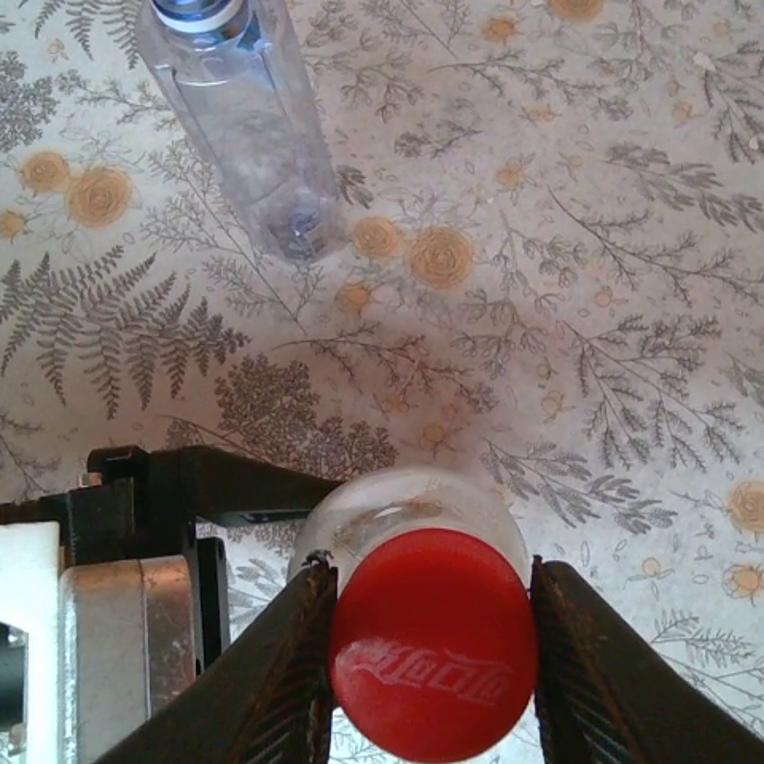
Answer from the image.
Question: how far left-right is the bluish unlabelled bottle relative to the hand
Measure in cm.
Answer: left 7

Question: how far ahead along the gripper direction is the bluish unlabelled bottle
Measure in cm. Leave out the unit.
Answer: 19

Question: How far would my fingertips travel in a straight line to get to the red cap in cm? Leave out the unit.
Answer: 1

